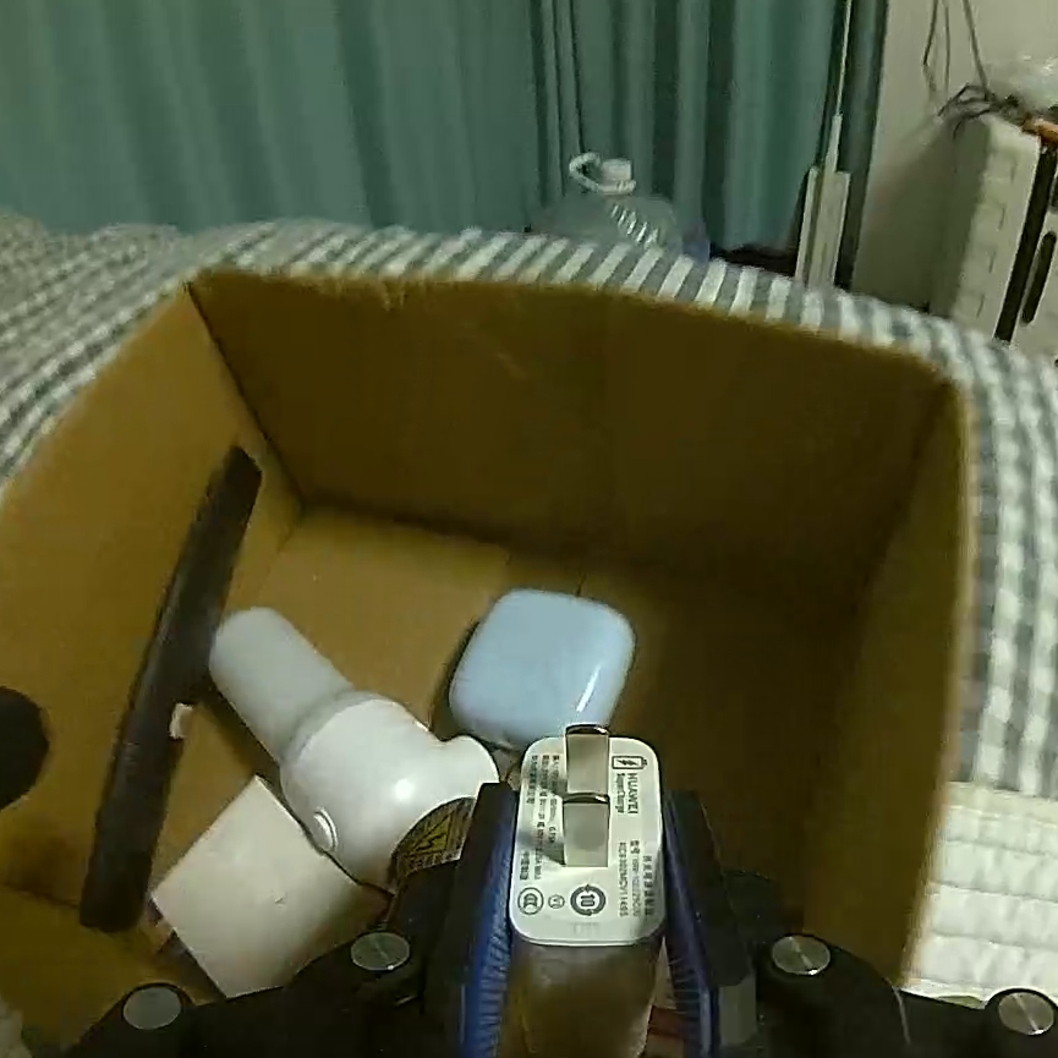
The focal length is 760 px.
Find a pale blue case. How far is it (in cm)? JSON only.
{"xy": [546, 667], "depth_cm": 21.1}
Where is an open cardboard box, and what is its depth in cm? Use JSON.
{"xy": [588, 404], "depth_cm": 19.3}
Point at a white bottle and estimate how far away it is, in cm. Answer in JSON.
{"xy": [332, 734], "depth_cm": 18.3}
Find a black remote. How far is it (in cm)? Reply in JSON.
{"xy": [173, 697], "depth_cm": 20.3}
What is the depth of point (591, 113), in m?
1.762
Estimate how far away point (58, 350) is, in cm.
35.7
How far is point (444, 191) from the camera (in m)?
1.552
